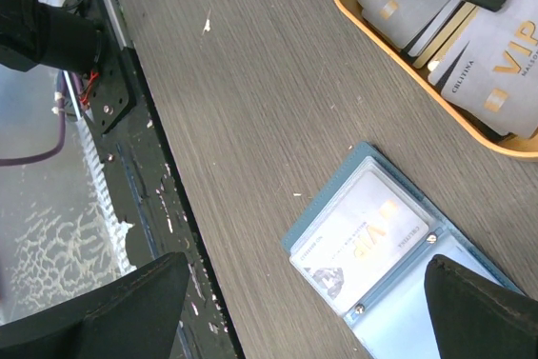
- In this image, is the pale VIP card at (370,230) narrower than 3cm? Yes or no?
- no
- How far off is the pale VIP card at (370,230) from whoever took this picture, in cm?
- 27.0cm from the camera.
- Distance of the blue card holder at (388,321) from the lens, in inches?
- Roughly 10.6in.
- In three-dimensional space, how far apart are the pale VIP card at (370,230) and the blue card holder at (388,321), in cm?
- Roughly 6.1cm.
